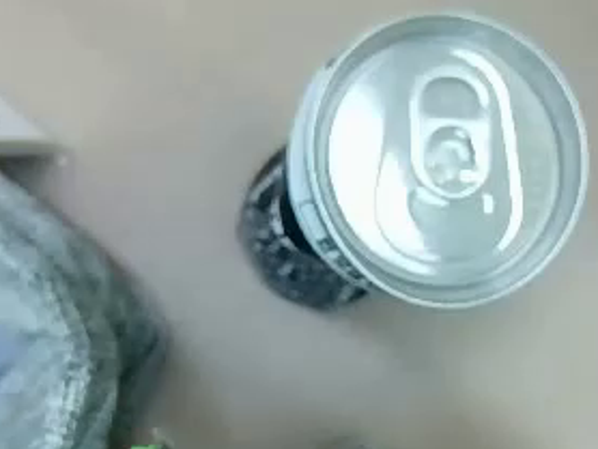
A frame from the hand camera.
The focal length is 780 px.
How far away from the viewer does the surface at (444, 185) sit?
13.6 cm.
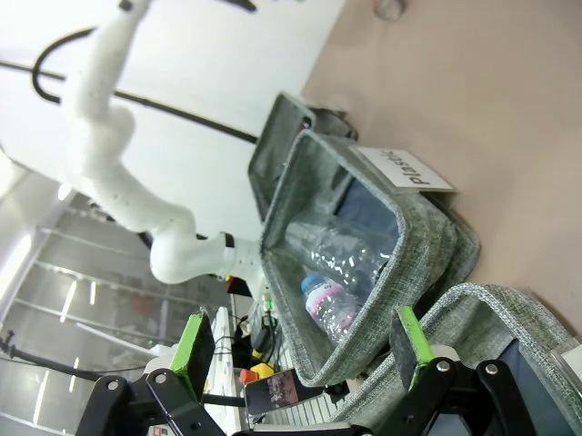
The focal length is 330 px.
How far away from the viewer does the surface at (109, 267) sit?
340.2 cm.
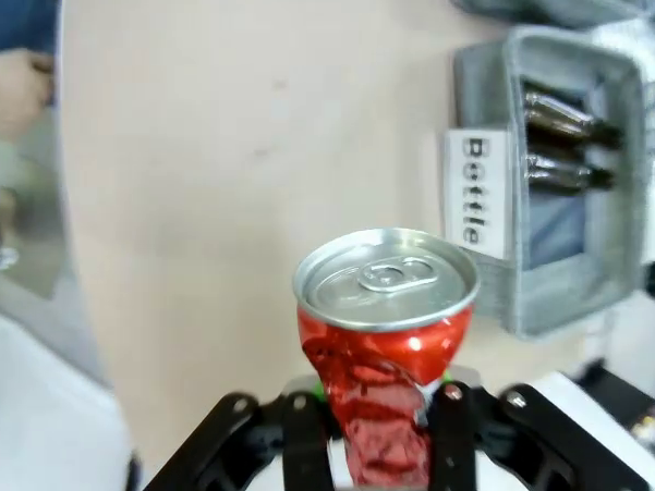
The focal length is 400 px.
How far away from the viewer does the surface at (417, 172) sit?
35.6 cm.
